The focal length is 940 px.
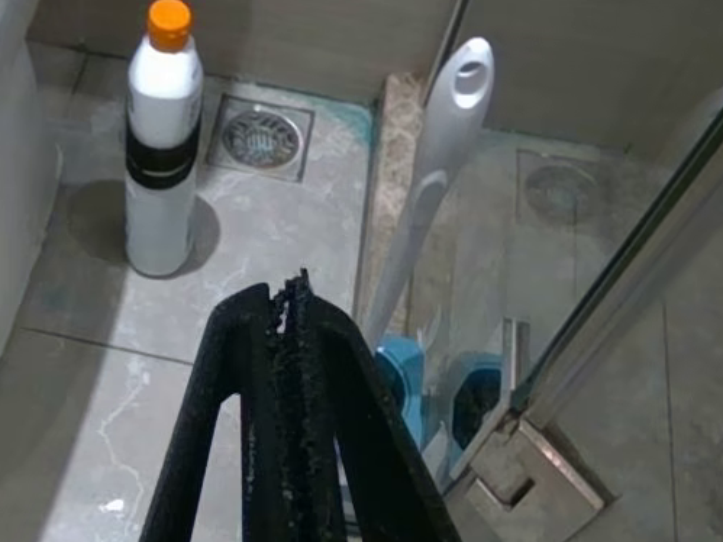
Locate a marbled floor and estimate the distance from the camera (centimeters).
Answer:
[112,420], 73.8 centimeters

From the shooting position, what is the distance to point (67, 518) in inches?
26.88

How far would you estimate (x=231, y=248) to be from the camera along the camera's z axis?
86.2 centimetres

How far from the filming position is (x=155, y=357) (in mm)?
783

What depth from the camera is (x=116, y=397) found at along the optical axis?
74.9 cm

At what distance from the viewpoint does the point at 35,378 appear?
29.14 inches

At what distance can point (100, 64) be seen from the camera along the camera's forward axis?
37.32 inches

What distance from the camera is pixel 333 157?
0.949 m
